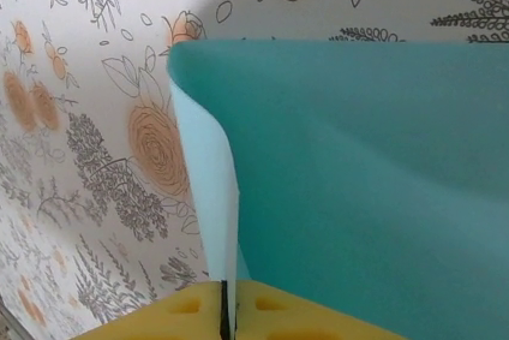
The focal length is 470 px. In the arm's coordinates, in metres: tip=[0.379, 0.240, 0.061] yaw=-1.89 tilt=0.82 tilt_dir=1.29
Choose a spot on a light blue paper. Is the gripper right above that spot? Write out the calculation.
Light blue paper: pixel (382, 154)
Where the gripper would land: (349, 209)
Gap right in the picture ≈ 0.006 m
Gap up in the picture ≈ 0.019 m
Picture right, in the arm's axes = (cos(yaw), sin(yaw)) = (cos(-1.89), sin(-1.89)) = (-0.314, -0.949)
Picture up, in the arm's axes = (-sin(yaw), cos(yaw)) = (0.949, -0.314)
Move = gap right × picture right + gap up × picture up = 0.006 × (-0.314, -0.949) + 0.019 × (0.949, -0.314) = (0.016, -0.012) m
New position = tip + move = (0.379, 0.240) + (0.016, -0.012) = (0.395, 0.228) m
Length of the move = √(0.016² + (-0.012)²) = 0.02000 m
Lined up (within 0.02 m)? 0.02000 ≥ 0.02, so no
